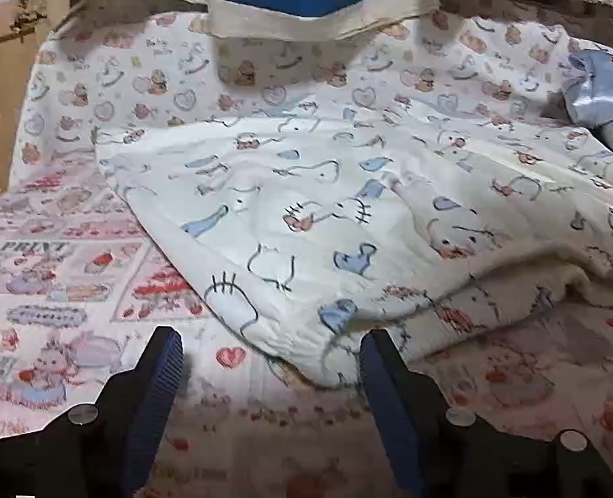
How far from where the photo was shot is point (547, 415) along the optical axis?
113mm

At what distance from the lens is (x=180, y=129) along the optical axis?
37.5 centimetres

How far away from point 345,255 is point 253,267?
3.9 centimetres

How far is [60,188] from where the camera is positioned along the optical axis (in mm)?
299

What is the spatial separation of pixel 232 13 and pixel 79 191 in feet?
0.923

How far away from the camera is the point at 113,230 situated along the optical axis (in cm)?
23.1

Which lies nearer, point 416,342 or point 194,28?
point 416,342

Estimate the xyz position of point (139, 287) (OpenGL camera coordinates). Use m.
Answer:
(-0.076, -0.018, -0.175)

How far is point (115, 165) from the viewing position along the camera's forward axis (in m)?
0.331

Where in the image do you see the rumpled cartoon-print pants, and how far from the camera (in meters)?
(334,211), 0.209 meters

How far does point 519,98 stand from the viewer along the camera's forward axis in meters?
0.556

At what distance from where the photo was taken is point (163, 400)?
9.3cm

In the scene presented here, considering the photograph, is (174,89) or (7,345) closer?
(7,345)

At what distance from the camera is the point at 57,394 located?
118 millimetres

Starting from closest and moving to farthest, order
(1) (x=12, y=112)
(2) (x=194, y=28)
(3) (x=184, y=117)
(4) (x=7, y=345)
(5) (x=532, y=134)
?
(4) (x=7, y=345)
(5) (x=532, y=134)
(2) (x=194, y=28)
(3) (x=184, y=117)
(1) (x=12, y=112)

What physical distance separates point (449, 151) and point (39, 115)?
1.826ft

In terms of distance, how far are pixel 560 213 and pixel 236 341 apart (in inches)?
7.47

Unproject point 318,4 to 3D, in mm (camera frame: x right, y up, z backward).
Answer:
(20, 286, -420)
